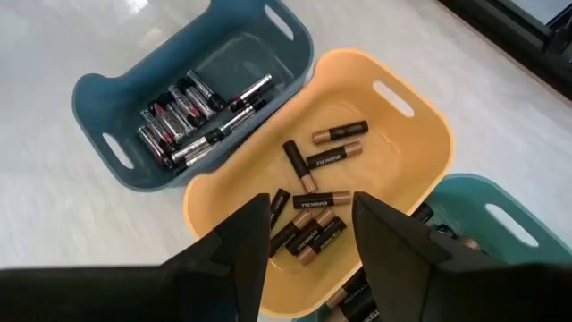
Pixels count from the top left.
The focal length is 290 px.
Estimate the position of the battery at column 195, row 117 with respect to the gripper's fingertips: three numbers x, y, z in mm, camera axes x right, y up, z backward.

(-84, 53, -128)

